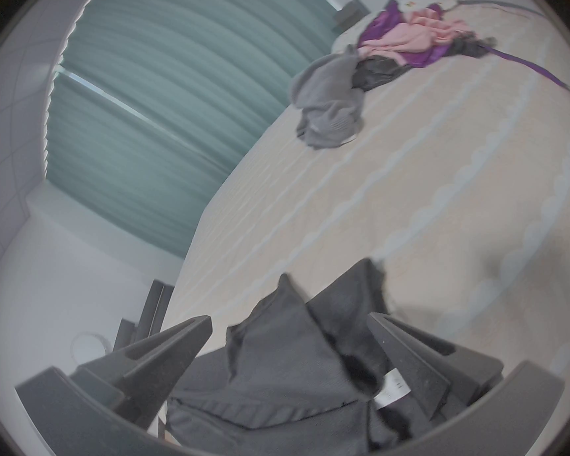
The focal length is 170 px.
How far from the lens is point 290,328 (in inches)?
6.15

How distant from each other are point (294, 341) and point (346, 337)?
0.185 ft

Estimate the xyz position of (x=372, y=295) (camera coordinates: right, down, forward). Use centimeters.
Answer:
(6.7, 5.1, 11.6)

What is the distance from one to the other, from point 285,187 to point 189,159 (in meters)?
1.58

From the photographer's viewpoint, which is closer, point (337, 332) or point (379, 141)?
point (337, 332)

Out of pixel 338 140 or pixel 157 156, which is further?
pixel 157 156

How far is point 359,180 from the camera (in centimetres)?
19.9

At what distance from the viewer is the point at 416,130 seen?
0.521 feet

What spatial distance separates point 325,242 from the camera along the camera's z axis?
19.4cm

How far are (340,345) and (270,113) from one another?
1590 millimetres

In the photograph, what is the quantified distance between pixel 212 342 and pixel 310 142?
0.42m

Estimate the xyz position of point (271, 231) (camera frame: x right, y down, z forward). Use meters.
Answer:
(-0.024, 0.006, 0.302)

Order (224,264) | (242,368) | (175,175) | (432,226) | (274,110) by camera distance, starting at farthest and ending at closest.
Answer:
(175,175) > (274,110) > (224,264) > (242,368) > (432,226)

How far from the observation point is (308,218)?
238mm

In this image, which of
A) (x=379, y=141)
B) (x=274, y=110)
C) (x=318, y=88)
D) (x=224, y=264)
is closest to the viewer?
(x=379, y=141)

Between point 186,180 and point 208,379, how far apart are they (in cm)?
184.6

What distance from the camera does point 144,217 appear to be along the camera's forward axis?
1863 mm

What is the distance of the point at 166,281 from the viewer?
204.2 cm

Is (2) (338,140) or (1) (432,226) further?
(2) (338,140)

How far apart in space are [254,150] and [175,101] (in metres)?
0.97

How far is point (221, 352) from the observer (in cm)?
23.1

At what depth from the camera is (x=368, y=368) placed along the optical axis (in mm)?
88

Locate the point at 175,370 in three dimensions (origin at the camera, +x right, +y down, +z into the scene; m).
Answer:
(-0.047, 0.060, 0.051)
